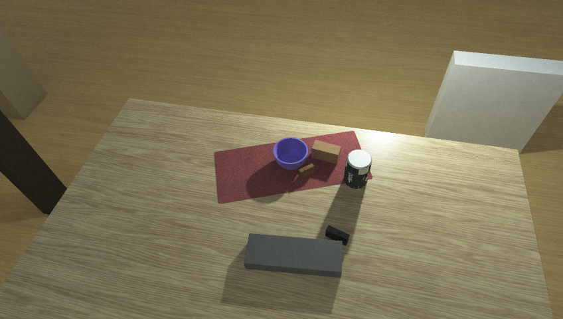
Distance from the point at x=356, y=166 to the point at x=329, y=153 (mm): 138
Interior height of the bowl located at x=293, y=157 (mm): 55
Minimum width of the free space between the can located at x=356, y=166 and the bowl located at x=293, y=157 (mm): 125
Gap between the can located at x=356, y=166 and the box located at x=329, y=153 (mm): 46
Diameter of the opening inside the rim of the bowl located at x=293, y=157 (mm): 102
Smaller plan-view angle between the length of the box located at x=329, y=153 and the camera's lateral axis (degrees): 21
